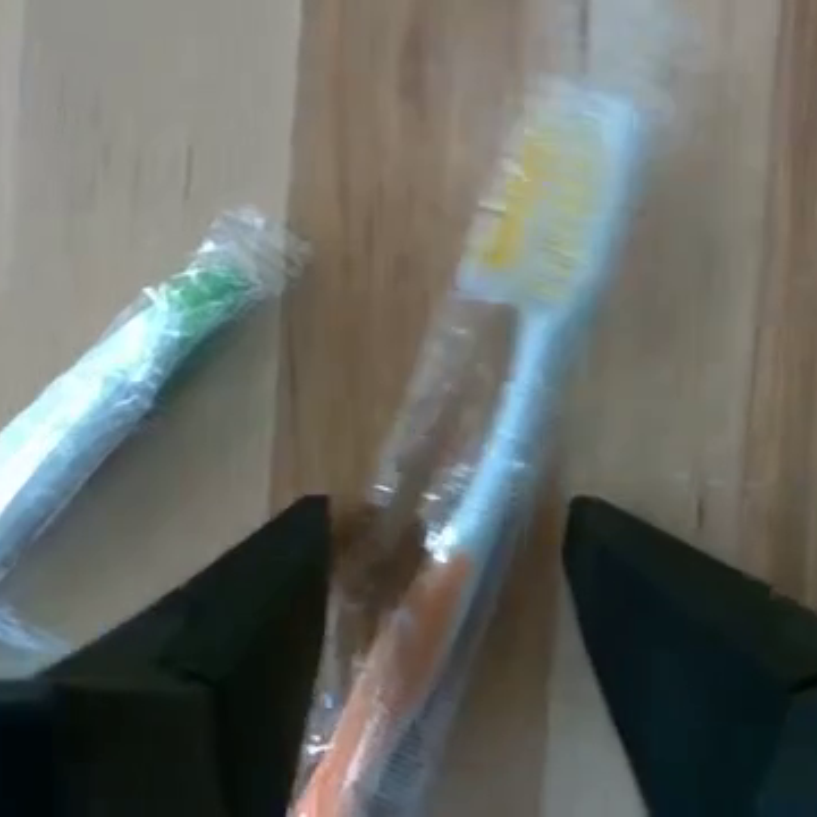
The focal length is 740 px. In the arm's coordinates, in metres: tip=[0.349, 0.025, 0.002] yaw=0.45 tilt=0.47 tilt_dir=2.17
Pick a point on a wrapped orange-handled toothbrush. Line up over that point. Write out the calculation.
Wrapped orange-handled toothbrush: pixel (491, 436)
Where the gripper would land: (452, 543)
Offset right in the image ≈ 0.005 m
Offset up in the image ≈ 0.015 m
Image right, in the arm's axes = (cos(yaw), sin(yaw)) = (cos(0.45), sin(0.45)) = (0.900, 0.435)
Image up, in the arm's axes = (-sin(yaw), cos(yaw)) = (-0.435, 0.900)
Move = offset right × image right + offset up × image up = 0.005 × (0.900, 0.435) + 0.015 × (-0.435, 0.900) = (-0.002, 0.016) m
Target = tip + move = (0.349, 0.025) + (-0.002, 0.016) = (0.347, 0.041) m
Length of the move = √((-0.002)² + 0.016²) = 0.016 m
Lined up before the move (within 0.02 m)? 0.016 < 0.02, so yes
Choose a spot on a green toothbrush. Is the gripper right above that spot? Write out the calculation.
Green toothbrush: pixel (41, 464)
Where the gripper would land: (452, 543)
Offset right in the image ≈ -0.055 m
Offset up in the image ≈ 0.012 m
Image right, in the arm's axes = (cos(yaw), sin(yaw)) = (cos(0.45), sin(0.45)) = (0.900, 0.435)
Image up, in the arm's axes = (-sin(yaw), cos(yaw)) = (-0.435, 0.900)
Move = offset right × image right + offset up × image up = -0.055 × (0.900, 0.435) + 0.012 × (-0.435, 0.900) = (-0.055, -0.013) m
Target = tip + move = (0.349, 0.025) + (-0.055, -0.013) = (0.294, 0.012) m
Length of the move = √((-0.055)² + (-0.013)²) = 0.057 m
Lined up (within 0.02 m)? 0.057 ≥ 0.02, so no
